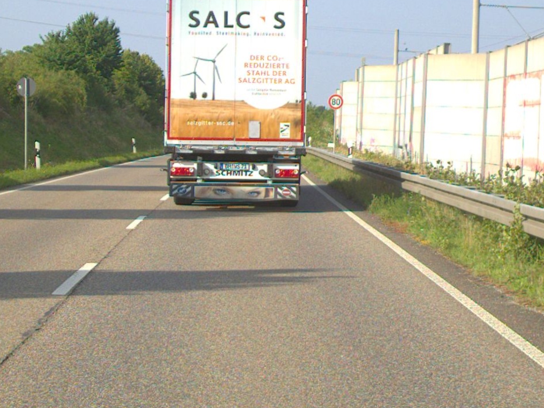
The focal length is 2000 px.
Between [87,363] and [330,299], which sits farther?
[330,299]

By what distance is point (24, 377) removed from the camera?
1177 centimetres

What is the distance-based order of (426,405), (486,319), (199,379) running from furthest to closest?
(486,319)
(199,379)
(426,405)

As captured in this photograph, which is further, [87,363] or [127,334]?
[127,334]

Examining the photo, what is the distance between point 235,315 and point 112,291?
2.26 m

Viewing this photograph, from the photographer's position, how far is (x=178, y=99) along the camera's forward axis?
34.6 metres

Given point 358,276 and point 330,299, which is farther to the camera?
point 358,276

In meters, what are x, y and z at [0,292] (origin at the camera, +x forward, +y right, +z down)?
(17.66, -2.40, 0.78)

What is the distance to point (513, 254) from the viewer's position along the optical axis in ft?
72.9

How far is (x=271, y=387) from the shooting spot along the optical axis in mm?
11625

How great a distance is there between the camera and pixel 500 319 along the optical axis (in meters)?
16.2

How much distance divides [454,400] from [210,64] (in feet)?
78.6

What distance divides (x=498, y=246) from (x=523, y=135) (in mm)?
43243

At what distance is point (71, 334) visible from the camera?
46.9 ft

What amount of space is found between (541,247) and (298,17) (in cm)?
1420

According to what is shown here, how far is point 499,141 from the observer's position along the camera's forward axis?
2882 inches

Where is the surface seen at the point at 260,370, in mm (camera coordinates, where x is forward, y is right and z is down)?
(12517, -68, 1035)

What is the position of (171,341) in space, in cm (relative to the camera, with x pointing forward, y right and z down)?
(1412, -71, 96)

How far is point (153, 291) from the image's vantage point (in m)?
18.2

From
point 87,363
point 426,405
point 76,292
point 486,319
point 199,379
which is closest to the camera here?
point 426,405

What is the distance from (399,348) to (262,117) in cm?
2131

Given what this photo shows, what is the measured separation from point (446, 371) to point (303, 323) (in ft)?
9.34

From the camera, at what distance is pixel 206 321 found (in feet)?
51.0
